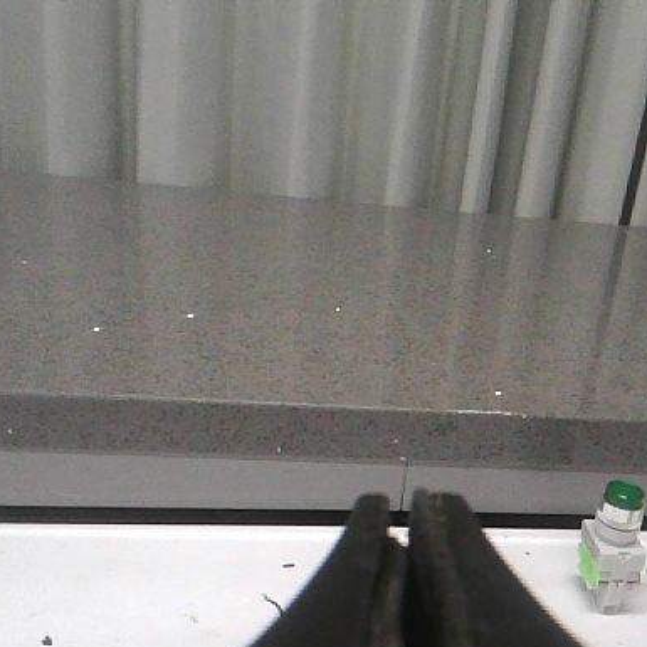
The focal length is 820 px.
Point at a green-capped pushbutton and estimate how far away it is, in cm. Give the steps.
Location: (624, 494)
Opposite edges: (605, 490), (644, 500)
Size in the image = sqrt((644 - 605)**2 + (500 - 490)**2) = 40 px
Actual size ~ 2.4 cm
Distance = focal length * actual size / size in the image = 820 * 2.4 / 40 = 49.2 cm
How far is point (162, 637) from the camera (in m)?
0.468
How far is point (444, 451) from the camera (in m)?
0.570
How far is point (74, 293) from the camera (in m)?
0.687
